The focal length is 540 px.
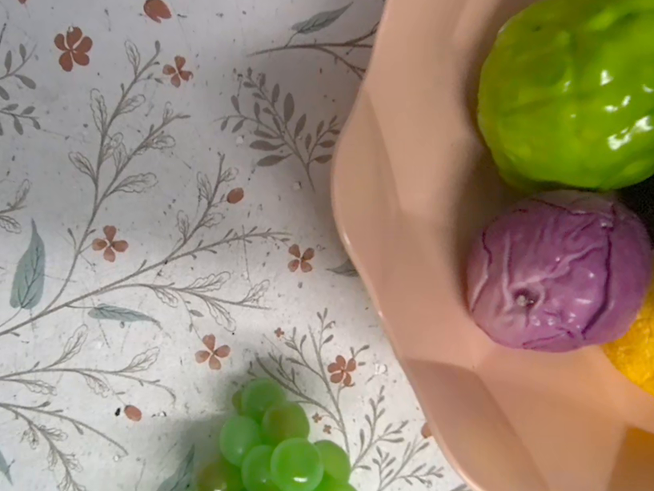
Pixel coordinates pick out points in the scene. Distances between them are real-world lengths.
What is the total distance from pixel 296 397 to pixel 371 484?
4.9 centimetres

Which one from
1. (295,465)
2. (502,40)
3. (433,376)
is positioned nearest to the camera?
(295,465)

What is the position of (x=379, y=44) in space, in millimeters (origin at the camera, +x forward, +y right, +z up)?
(201, 16, 63)

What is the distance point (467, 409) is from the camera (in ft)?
0.660

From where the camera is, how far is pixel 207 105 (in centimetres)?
23.7

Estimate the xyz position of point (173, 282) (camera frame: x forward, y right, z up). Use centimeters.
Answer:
(22.6, -6.7, -1.5)

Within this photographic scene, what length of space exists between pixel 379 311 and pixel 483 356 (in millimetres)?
65

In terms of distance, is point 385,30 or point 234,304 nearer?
point 385,30

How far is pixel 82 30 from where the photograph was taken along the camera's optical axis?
0.227m

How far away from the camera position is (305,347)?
0.778ft

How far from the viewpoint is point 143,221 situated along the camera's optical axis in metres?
0.225

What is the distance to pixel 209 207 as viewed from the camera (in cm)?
23.3

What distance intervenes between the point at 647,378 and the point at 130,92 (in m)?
0.230

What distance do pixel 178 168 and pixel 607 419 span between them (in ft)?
0.664

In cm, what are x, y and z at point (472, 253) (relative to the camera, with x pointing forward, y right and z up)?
(22.7, 5.4, -0.4)

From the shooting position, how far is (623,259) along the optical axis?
198 mm

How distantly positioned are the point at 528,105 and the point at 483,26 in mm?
50

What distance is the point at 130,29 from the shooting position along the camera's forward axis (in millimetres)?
232

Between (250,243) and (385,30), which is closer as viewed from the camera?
(385,30)

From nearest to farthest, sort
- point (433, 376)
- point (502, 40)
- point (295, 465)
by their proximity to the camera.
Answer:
point (295, 465) → point (433, 376) → point (502, 40)

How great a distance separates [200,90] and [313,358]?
0.120 meters

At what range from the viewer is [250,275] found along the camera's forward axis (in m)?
0.234
